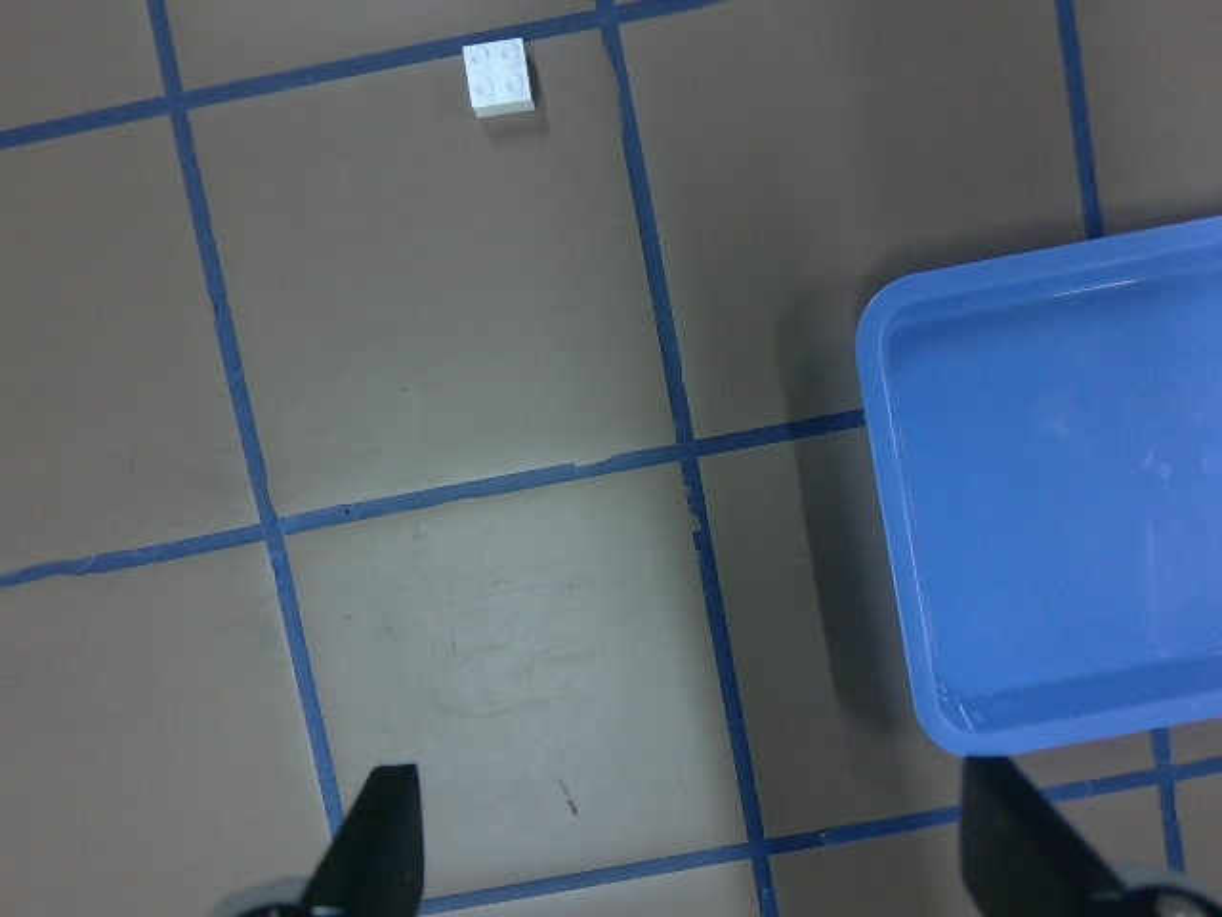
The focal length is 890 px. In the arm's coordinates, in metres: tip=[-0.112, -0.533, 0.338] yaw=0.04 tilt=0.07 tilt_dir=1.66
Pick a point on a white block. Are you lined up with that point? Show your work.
White block: pixel (499, 77)
Going straight down, the gripper lands at: (645, 537)
Error right in the picture ~ -0.071 m
Error up in the picture ~ 0.243 m
Picture right, in the arm's axes = (cos(yaw), sin(yaw)) = (cos(0.04), sin(0.04)) = (0.999, 0.040)
Picture up, in the arm's axes = (-sin(yaw), cos(yaw)) = (-0.040, 0.999)
Move = error right * picture right + error up * picture up = -0.071 * (0.999, 0.040) + 0.243 * (-0.040, 0.999) = (-0.081, 0.240) m
Goal = tip + move = (-0.112, -0.533) + (-0.081, 0.240) = (-0.193, -0.293) m
Length of the move = sqrt((-0.081)**2 + 0.240**2) = 0.253 m
Lined up (within 0.02 m)? 0.253 >= 0.02, so no
